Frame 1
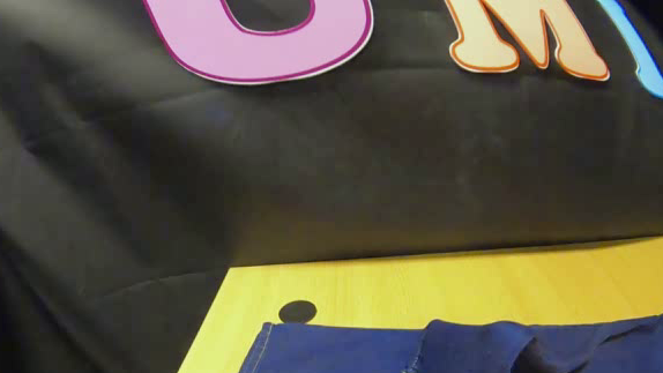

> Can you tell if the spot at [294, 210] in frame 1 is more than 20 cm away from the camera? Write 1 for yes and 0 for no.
1
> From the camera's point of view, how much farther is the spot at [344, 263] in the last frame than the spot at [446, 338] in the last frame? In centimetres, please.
Approx. 21.2 cm
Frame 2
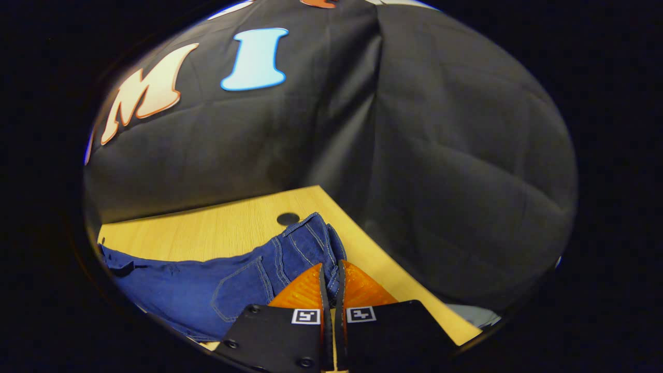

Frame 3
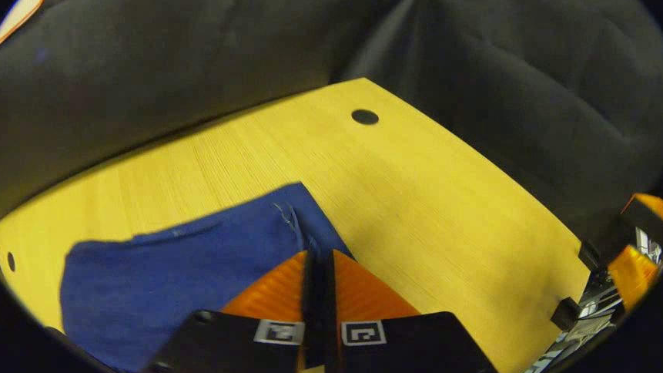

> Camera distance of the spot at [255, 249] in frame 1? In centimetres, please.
Approx. 51.6 cm
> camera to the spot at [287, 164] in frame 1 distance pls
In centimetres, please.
Approx. 46.1 cm
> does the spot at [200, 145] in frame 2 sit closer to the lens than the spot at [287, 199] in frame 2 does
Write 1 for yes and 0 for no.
1
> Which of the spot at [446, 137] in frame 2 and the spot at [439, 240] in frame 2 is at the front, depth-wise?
The spot at [446, 137] in frame 2
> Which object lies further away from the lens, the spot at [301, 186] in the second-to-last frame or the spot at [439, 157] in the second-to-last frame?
The spot at [301, 186] in the second-to-last frame
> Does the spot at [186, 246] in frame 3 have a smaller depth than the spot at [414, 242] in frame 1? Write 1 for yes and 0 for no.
1
